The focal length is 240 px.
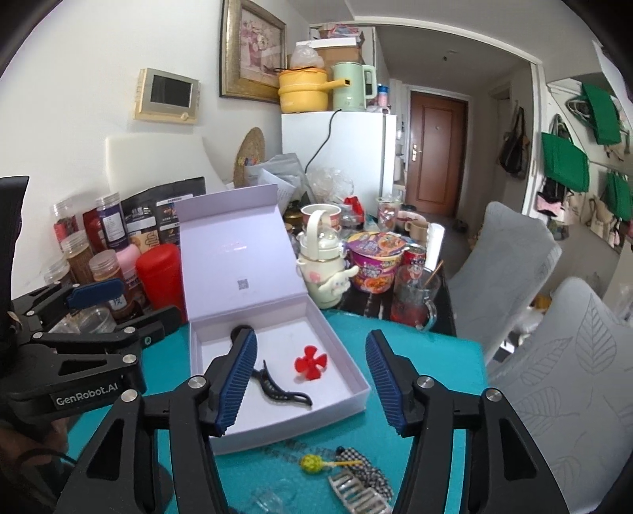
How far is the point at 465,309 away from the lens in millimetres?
697

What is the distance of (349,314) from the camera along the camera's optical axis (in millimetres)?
477

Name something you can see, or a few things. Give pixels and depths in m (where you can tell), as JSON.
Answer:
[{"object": "red propeller", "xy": [311, 362], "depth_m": 0.346}, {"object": "ring", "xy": [235, 333]}, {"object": "checked clip", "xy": [364, 471], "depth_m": 0.202}, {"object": "white comb clip", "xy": [356, 492]}, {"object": "yellow-green ball pin", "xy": [311, 463], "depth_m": 0.216}]

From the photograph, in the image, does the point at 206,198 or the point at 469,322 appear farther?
the point at 469,322

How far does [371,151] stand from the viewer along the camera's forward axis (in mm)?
901

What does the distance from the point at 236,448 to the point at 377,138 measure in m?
1.05

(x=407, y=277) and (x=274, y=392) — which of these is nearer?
(x=274, y=392)

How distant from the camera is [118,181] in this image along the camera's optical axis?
417 mm

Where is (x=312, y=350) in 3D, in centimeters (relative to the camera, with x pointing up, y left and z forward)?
(-12.2, -0.2, 35.3)

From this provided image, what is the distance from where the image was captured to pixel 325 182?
737 millimetres

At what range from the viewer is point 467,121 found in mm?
2485

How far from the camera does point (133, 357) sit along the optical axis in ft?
0.27

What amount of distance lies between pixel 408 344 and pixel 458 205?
3.70m

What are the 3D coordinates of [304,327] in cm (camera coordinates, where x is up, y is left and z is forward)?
(-10.8, 1.2, 44.2)

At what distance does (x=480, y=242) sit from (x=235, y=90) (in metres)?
1.06

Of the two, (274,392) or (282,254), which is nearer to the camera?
(274,392)

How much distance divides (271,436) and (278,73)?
1.28 m

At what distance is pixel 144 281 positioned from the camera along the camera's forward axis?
0.38 m
